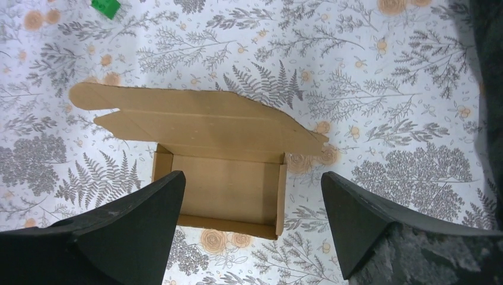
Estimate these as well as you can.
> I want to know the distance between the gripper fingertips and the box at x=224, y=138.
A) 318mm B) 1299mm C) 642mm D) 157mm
D
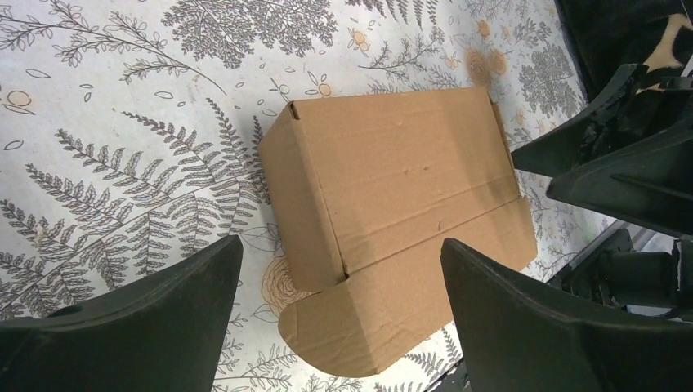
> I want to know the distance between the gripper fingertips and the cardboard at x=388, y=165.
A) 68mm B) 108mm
A
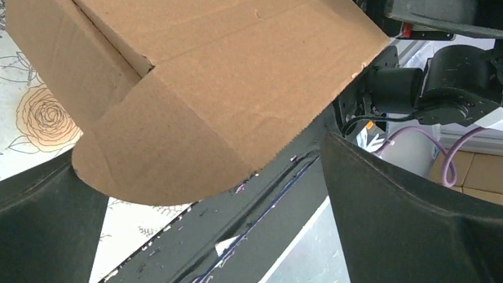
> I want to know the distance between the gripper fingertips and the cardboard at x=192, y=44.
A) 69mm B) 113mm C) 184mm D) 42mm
D
